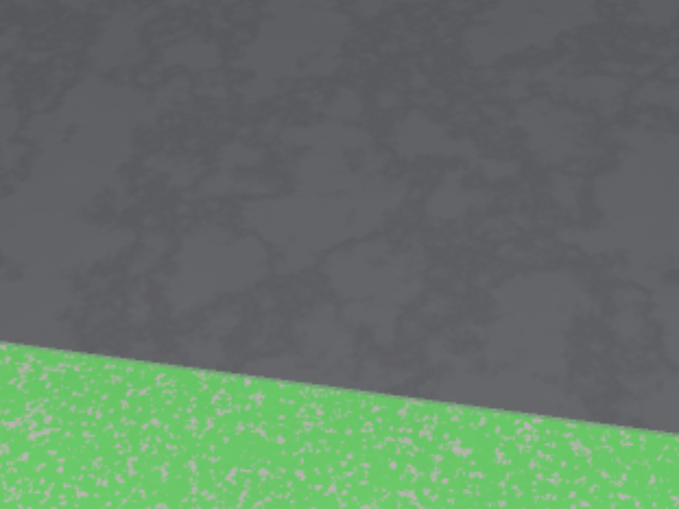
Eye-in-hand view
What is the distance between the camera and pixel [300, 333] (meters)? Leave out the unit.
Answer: 1.188
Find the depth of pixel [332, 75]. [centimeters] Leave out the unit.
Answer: 145.4
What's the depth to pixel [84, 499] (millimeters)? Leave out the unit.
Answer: 151
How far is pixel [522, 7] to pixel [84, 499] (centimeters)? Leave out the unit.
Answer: 143.5
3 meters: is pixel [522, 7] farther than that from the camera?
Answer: nope
